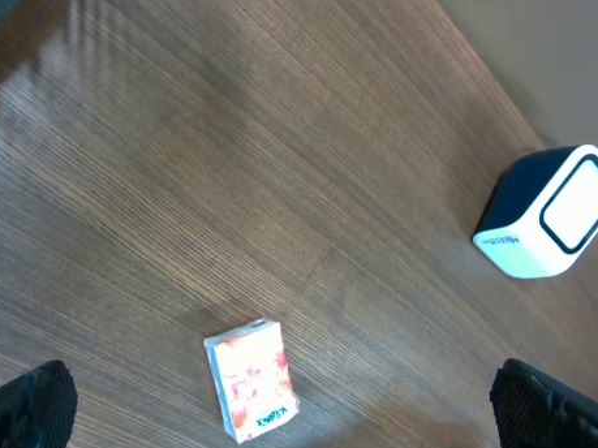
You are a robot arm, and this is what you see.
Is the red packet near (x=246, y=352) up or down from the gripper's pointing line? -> Go down.
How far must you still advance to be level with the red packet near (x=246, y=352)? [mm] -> Estimated 156 millimetres.
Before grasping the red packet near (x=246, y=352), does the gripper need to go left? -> Yes
